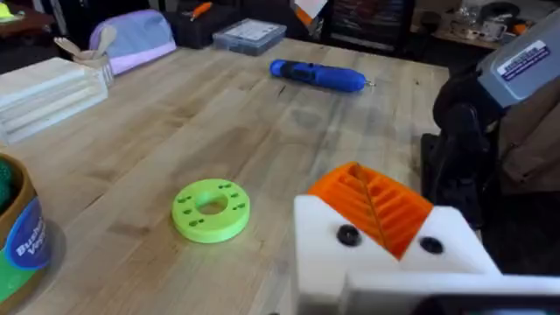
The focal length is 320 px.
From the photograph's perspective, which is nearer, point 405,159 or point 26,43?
point 405,159

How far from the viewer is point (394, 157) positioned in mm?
497

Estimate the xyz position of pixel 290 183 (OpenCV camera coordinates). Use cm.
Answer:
(1.8, 3.1, 43.3)

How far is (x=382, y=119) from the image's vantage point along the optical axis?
0.594 m

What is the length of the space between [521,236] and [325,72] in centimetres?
129.1

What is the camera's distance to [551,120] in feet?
4.141

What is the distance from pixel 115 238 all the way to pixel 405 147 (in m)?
0.438

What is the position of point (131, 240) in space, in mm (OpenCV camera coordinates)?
(-157, 86, 343)

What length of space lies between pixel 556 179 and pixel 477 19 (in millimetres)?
979

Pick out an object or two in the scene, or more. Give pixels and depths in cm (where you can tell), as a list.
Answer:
- ring [211,208]
- screwdriver [317,75]: 67.0 cm

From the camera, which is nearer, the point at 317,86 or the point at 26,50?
the point at 317,86

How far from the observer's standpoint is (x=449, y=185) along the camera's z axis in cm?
42.7

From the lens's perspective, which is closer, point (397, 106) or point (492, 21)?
point (397, 106)

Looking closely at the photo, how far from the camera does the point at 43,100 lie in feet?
1.631

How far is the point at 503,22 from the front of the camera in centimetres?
172.1

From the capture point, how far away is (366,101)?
646 millimetres

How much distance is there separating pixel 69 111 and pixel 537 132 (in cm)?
162.4

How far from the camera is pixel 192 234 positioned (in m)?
0.336
